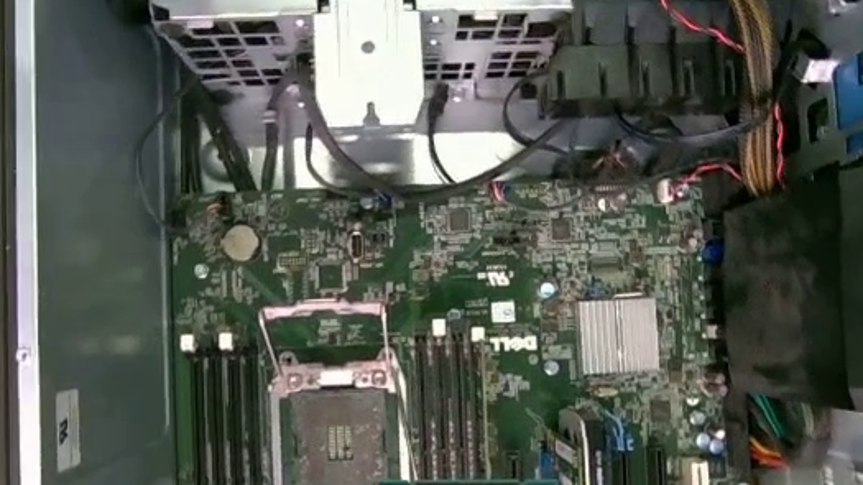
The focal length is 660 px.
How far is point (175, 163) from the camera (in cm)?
37.9
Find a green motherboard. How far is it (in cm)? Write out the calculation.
Position in the image: (477, 334)
Edge pixels: (175, 406), (719, 389)
Size in the image = sqrt((719 - 175)**2 + (406 - 389)**2) = 544 px
Actual size ~ 30.5 cm
Distance from the camera = focal length * actual size / size in the image = 660 * 30.5 / 544 = 37.0 cm
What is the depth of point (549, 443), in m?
0.353
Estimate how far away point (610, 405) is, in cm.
37.0
